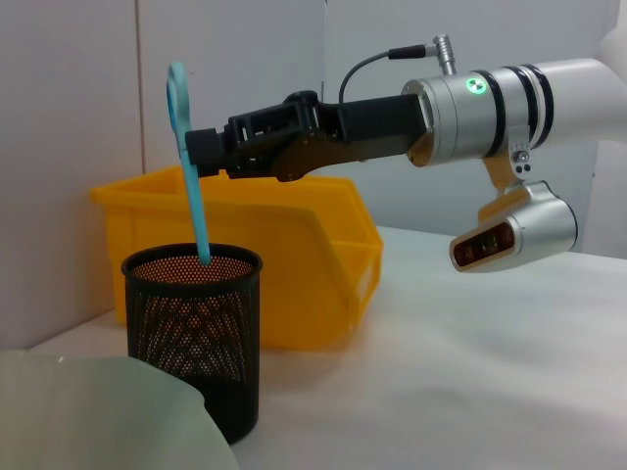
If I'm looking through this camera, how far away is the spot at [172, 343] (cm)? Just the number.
33.2

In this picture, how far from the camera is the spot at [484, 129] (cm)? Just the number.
35.0

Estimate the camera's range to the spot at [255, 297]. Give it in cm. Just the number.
35.0

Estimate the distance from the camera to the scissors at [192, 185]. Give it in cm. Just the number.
35.3

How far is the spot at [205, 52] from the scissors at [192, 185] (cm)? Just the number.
30.8

